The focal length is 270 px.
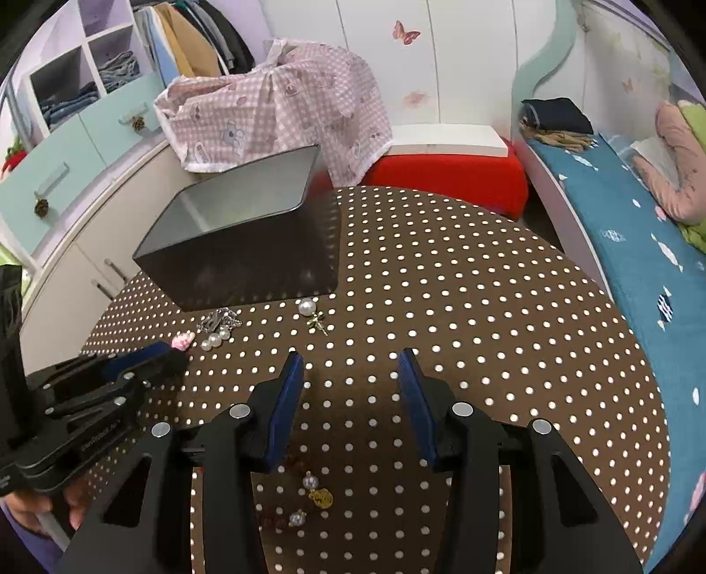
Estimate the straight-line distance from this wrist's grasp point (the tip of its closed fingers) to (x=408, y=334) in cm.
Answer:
4.3

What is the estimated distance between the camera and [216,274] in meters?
0.166

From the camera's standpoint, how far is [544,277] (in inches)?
5.87

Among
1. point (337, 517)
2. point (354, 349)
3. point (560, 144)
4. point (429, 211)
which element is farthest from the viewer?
point (560, 144)

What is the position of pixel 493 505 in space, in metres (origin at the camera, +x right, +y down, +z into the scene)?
(0.031, 0.045, 0.039)

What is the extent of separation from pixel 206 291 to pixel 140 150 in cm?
92.0

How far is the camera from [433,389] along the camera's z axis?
0.282 ft

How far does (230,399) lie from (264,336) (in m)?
0.048

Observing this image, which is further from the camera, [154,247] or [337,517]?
[154,247]

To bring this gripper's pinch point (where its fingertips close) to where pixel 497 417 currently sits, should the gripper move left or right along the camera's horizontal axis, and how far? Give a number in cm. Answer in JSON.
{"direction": "right", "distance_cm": 7.3}

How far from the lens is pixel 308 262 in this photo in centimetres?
15.8

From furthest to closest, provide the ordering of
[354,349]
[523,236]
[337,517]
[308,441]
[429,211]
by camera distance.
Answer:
1. [429,211]
2. [523,236]
3. [354,349]
4. [308,441]
5. [337,517]

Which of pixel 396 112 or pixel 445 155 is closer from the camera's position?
pixel 445 155

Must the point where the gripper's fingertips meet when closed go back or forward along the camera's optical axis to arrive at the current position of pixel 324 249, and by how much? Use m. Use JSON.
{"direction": "forward", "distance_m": 0.031}

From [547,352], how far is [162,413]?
9.92 inches

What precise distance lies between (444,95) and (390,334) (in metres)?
1.365

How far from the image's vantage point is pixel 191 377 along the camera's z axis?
0.533 ft

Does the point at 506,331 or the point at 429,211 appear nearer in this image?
the point at 506,331

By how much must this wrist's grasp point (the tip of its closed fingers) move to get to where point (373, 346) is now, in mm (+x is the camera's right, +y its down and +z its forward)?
(13, -7, 22)

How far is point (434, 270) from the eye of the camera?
17.4 cm

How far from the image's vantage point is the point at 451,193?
3.529 ft

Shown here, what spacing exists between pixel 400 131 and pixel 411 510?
1339 millimetres

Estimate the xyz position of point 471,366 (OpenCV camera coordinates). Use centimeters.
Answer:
(6.5, 3.8, 13.0)

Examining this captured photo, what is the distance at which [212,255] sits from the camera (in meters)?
0.151

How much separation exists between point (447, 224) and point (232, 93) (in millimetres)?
698

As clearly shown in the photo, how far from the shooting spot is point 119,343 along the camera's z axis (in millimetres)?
203

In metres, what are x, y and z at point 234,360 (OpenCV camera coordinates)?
(-0.075, 0.043, 0.165)
